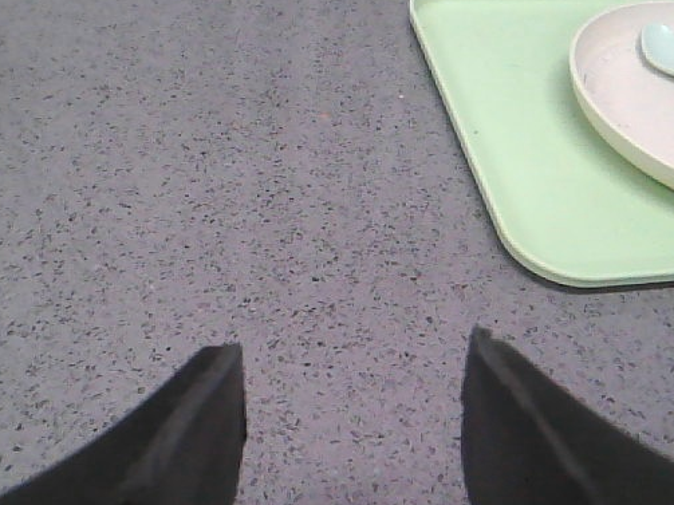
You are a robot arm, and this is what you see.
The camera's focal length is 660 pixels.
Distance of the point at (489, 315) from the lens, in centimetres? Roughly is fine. Roughly 29 centimetres.
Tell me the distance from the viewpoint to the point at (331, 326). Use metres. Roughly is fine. Roughly 0.28 metres.
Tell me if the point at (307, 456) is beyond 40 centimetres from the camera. No.
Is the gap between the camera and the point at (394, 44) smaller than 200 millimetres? No.
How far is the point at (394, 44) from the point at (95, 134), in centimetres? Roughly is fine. Roughly 20 centimetres.
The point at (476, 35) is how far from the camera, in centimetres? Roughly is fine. Roughly 43 centimetres.
